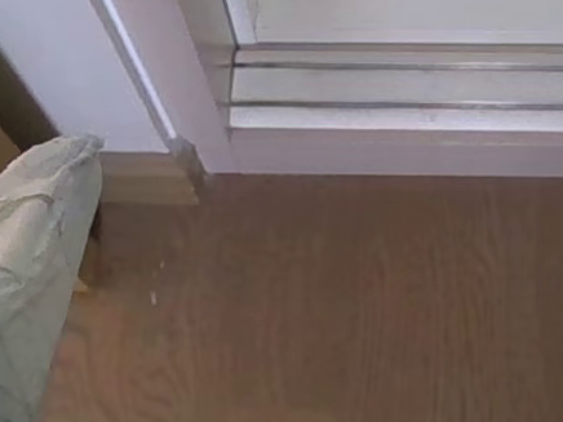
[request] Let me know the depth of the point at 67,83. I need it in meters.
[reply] 0.660 meters.
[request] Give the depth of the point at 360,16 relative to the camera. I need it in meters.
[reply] 0.807 meters.
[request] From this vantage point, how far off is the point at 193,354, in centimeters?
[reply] 76.0 centimeters.
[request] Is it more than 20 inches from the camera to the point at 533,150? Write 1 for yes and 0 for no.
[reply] 1
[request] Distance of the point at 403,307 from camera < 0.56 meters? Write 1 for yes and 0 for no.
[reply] 0
